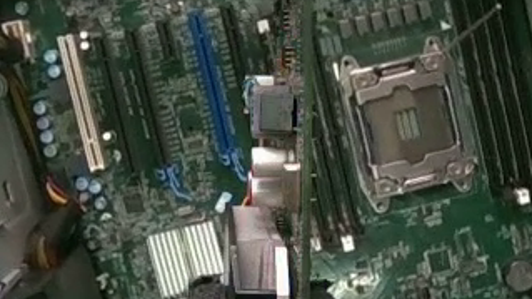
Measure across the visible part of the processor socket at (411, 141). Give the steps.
Actual span ≈ 8.2 cm
Endpoints: (394, 62), (421, 187)
Apparent span = √((421 − 394)² + (187 − 62)²) = 128 px
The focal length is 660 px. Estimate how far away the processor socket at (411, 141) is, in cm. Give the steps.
Distance = focal length × actual span ÷ apparent span = 660 × 8.2 ÷ 128 = 42.3 cm
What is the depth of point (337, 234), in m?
0.415
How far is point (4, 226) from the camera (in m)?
0.340
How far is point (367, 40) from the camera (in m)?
0.415
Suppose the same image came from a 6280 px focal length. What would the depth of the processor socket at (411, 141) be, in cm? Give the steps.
Distance = focal length × actual span ÷ apparent span = 6280 × 8.2 ÷ 128 = 402.3 cm
